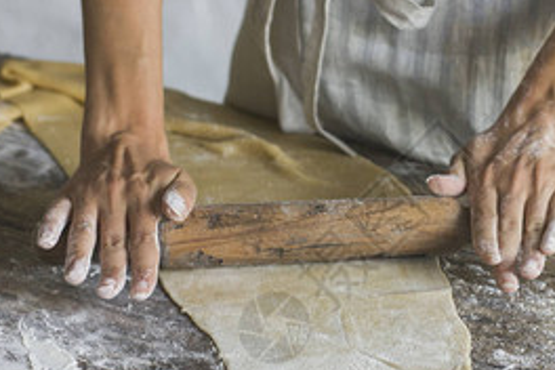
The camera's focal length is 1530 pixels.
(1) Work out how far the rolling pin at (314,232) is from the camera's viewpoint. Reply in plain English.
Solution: Its depth is about 112.2 centimetres.
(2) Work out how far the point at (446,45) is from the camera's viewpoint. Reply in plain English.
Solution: Its depth is about 128.7 centimetres.
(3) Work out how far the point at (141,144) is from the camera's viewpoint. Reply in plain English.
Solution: Its depth is about 117.7 centimetres.
